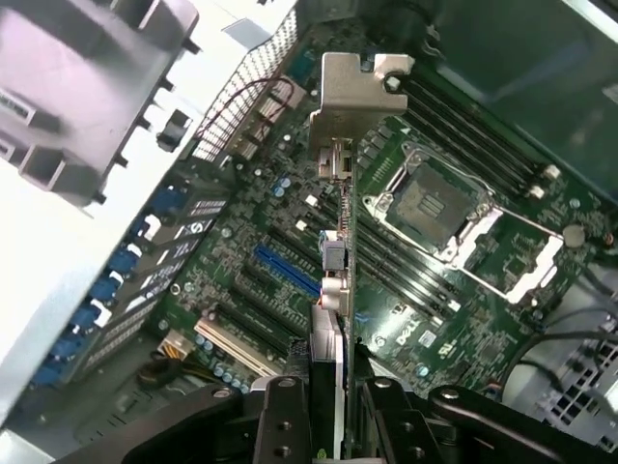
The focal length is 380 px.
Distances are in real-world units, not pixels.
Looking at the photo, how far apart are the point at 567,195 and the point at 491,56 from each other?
14.8cm

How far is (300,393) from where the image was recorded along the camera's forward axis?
0.324ft

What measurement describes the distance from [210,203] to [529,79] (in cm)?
23.2

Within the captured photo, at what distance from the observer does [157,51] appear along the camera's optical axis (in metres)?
0.329

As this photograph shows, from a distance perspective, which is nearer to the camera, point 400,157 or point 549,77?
point 549,77

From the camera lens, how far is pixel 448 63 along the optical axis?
0.987 ft

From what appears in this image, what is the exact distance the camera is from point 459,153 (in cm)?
31.7

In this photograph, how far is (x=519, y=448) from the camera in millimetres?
81

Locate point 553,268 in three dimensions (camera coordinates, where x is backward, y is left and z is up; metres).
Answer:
(-0.273, -0.178, -0.023)

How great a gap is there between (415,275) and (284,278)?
0.113 meters

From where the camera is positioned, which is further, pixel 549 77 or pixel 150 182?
pixel 549 77

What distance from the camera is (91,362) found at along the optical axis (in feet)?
0.811

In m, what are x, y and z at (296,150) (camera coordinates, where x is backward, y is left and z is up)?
(-0.313, 0.009, 0.071)

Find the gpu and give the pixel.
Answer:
(332,291)

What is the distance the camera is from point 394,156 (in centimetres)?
32.1

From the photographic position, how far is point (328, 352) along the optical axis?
0.434 ft

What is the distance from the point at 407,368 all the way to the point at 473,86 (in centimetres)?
24.5

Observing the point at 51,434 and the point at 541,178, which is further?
the point at 541,178

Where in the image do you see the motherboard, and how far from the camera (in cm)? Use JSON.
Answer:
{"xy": [455, 281], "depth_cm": 33.0}
